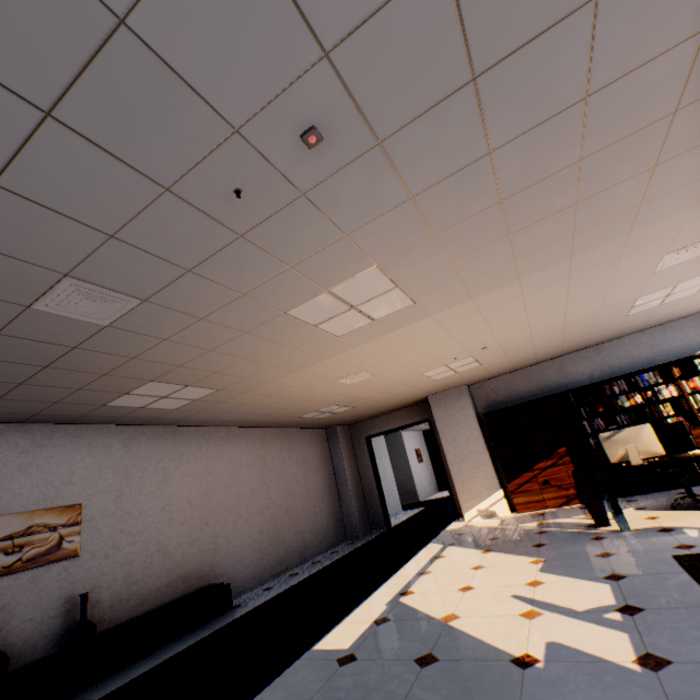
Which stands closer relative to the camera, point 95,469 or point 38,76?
point 38,76

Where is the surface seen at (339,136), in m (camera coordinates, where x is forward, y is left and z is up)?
(1.73, 0.05, 1.06)

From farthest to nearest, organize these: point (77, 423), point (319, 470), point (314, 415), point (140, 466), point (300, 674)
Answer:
1. point (319, 470)
2. point (314, 415)
3. point (140, 466)
4. point (77, 423)
5. point (300, 674)

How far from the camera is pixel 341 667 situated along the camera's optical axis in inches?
117

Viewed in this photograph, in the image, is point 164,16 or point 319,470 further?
point 319,470

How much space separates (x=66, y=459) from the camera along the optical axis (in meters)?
4.70

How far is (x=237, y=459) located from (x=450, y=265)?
5964 millimetres

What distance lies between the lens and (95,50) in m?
1.23

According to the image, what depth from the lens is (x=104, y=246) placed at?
2057mm

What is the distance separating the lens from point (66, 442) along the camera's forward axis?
477 cm

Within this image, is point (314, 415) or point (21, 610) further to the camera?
point (314, 415)

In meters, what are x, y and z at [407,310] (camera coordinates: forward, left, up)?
(3.83, -0.63, 0.44)

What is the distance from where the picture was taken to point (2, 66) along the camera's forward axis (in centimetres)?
121

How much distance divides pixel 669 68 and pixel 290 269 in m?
2.41

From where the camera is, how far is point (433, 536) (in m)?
7.21

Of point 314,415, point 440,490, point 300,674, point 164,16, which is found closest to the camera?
point 164,16

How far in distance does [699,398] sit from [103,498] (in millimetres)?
10182

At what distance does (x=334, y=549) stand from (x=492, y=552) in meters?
4.48

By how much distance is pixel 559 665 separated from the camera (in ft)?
7.67

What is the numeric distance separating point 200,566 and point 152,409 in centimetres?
279

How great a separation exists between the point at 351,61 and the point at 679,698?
3517 millimetres

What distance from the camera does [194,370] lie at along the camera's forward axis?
4.07 m

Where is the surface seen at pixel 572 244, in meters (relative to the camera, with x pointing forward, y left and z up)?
(3.28, -2.08, 0.99)
